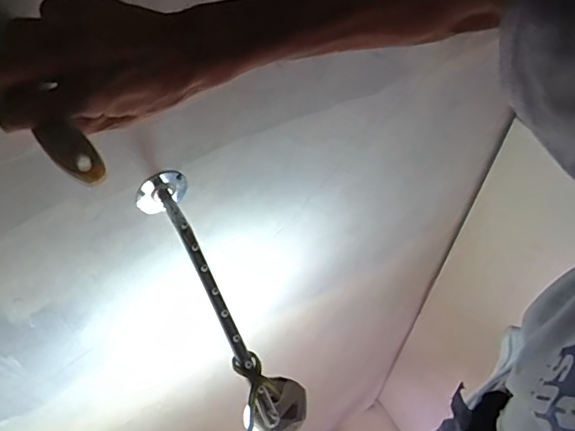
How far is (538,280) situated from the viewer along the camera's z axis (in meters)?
1.215

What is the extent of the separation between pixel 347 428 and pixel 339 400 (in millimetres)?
138

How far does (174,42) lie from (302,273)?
74.2 centimetres

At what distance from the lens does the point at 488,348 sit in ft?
5.031

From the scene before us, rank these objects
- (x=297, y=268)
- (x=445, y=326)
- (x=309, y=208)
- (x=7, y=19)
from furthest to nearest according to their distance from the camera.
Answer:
(x=445, y=326) > (x=297, y=268) > (x=309, y=208) > (x=7, y=19)

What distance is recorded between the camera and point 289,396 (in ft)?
2.010

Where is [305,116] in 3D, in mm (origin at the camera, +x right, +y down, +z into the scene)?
(23, -130, 678)

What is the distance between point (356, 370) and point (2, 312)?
2.066 m

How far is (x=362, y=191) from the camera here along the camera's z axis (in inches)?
36.23

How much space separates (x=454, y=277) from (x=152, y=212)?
3.322 ft

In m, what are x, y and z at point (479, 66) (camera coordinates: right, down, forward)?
(0.278, -0.216, 0.751)

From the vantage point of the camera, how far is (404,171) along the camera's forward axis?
94.2cm

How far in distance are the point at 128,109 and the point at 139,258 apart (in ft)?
1.373

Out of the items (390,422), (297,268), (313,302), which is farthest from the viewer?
(390,422)

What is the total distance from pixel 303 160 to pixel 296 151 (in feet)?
0.107

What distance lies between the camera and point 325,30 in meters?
0.356

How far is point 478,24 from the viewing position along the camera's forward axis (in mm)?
372

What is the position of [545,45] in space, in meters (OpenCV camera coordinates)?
(0.160, -0.105, 0.320)

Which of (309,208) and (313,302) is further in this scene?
(313,302)

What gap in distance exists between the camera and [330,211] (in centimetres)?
92.5

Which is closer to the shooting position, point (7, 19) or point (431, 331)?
point (7, 19)

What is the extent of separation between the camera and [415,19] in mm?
355

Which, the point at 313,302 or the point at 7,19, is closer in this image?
the point at 7,19
